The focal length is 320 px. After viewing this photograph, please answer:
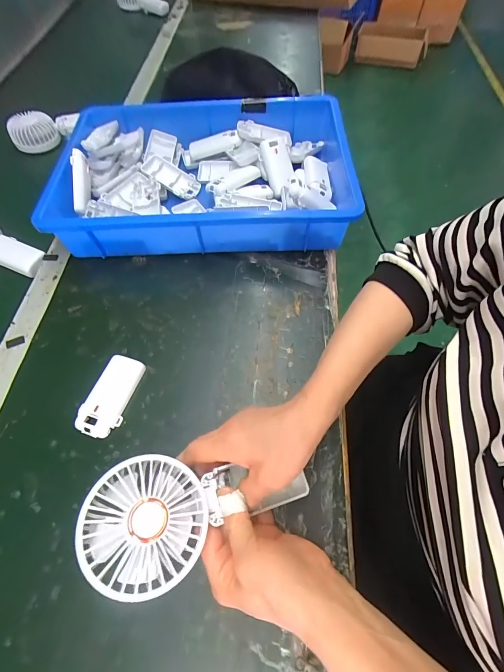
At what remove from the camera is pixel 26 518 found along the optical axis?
31.6cm

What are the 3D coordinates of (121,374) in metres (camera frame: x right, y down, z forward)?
(-0.154, 0.046, 0.373)

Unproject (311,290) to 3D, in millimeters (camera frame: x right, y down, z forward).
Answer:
(83, -64, 440)

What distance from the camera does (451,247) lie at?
281 millimetres

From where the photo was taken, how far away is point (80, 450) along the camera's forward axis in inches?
13.58

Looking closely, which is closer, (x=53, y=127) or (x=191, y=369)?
(x=191, y=369)

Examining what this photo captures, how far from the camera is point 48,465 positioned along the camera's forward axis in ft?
1.11

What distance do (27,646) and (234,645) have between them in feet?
0.58

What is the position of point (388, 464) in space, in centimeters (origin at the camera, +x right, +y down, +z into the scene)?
(17.6, 16.6, 40.7)

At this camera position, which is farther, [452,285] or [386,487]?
[386,487]

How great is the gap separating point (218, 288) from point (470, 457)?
336 millimetres

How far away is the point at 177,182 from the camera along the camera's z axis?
0.54 m

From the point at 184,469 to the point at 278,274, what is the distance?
11.71 inches

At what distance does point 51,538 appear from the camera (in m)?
0.31

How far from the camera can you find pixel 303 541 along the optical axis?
0.25m

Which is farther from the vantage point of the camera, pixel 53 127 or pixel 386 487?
pixel 53 127

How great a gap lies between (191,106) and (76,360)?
47.8 centimetres

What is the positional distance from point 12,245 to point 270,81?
657 mm

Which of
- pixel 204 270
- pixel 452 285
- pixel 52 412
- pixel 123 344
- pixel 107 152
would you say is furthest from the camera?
pixel 107 152

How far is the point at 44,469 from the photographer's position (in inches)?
13.28

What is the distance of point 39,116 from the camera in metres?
0.66

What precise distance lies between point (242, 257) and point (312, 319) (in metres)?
0.15

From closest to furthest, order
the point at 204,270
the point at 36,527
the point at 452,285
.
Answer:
the point at 452,285, the point at 36,527, the point at 204,270
